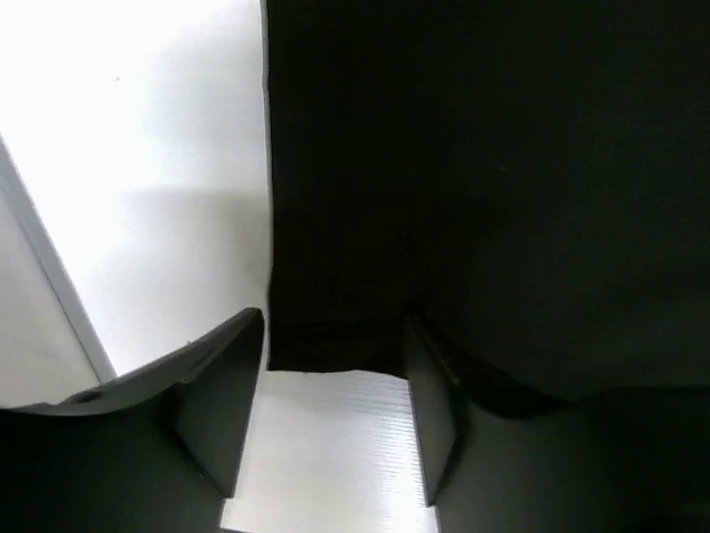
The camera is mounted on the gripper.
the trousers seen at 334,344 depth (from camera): 15.8 cm
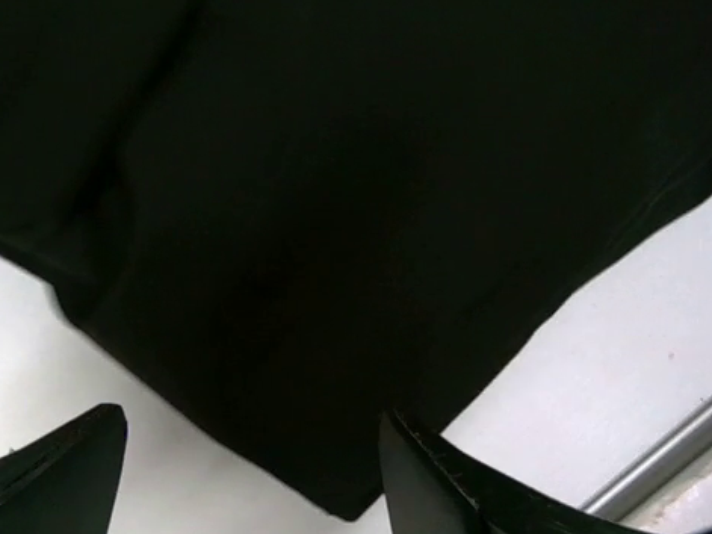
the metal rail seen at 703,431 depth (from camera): 27.6 cm
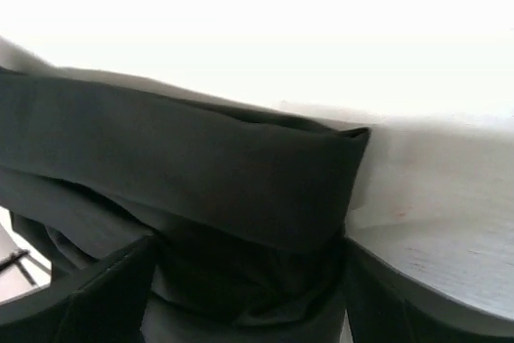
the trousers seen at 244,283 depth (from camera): 13.5 cm
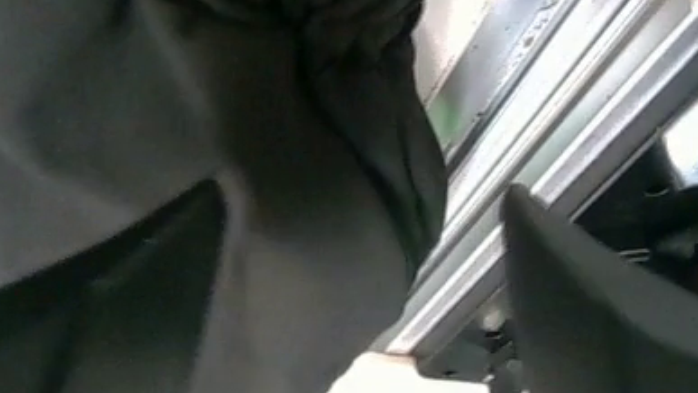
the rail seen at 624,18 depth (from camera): 17.4 cm
